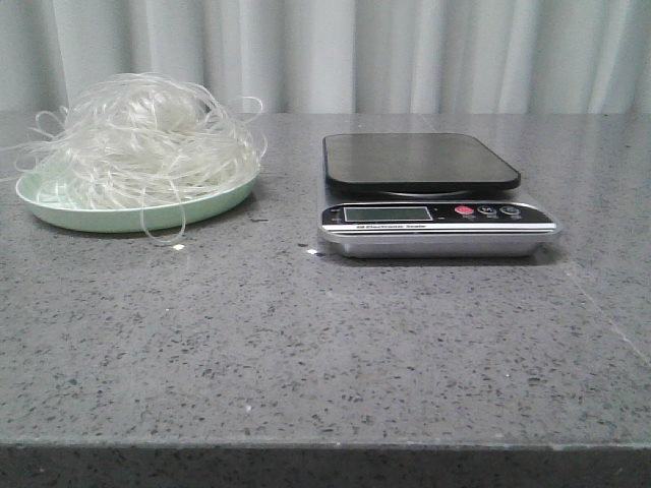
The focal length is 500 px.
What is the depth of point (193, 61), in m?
0.752
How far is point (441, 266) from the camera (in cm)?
30.2
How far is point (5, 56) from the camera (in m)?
0.752
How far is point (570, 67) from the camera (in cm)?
80.1
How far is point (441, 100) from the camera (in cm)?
80.3
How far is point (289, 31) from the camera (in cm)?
79.6
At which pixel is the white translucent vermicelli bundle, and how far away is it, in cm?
(138, 140), 34.3 cm
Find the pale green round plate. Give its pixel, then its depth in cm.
(117, 200), 34.3 cm
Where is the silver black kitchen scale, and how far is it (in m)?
(417, 196), 0.343 m
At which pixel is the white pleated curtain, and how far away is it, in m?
(300, 57), 0.804 m
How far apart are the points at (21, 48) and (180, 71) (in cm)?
25.2
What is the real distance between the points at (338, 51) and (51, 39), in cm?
47.8
